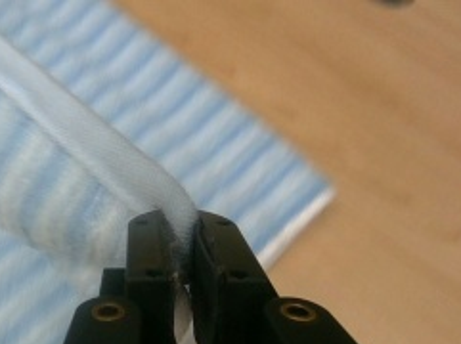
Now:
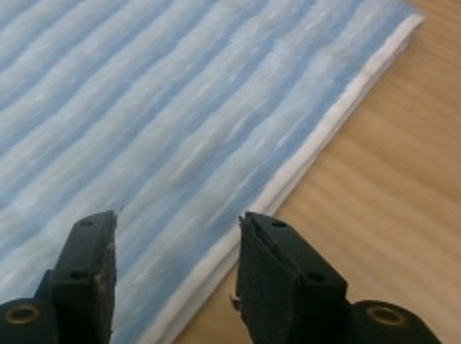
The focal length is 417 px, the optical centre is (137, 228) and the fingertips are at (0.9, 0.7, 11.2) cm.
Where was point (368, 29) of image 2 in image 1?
[288, 199]
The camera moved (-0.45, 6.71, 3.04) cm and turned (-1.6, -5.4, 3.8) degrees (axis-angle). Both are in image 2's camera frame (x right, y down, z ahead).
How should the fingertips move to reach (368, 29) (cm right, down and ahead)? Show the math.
Match in image 1: (288, 199)
Lens distortion: small
With the camera's turn undone = (288, 199) rotated by (1.6, 5.4, -3.8) degrees = (332, 174)
Disparity in y = 174 − 29 = 145 px
Pixels from centre = 174 − 228 = -54 px
Depth = (focal length × move down − pixels from centre × move ahead) ÷ disparity = (417 × 6.71 − (-54) × 3.04) ÷ 145 = (2798.07 − (-164.16)) ÷ 145 = 2962.23 ÷ 145 = 20.4 cm
Right of the camera ≈ 11.4 cm
Down from the camera ≈ -9.9 cm
Offset = (right, down, depth) − fingertips = (11.4, -9.9, 20.4) − (0.9, 0.7, 11.2) = (10.5, -10.6, 9.2) cm
Would the fingertips close on that exact spot? no
